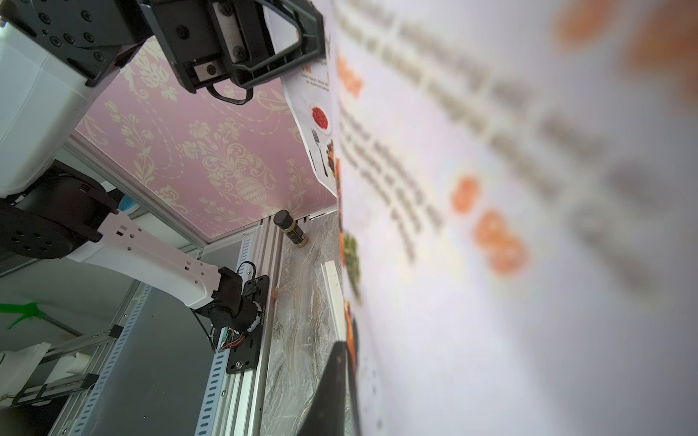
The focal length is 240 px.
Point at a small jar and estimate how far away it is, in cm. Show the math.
Pixel: (284, 221)
Edges: (276, 212), (305, 243)
Size in pixels = sqrt((305 - 276)**2 + (243 - 212)**2) = 42 px
True size ~ 11.0 cm
Depth = focal length * true size / size in pixels = 240 * 11.0 / 42 = 62.9 cm
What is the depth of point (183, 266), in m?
0.427
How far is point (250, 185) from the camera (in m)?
0.712
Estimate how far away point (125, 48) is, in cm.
19.7
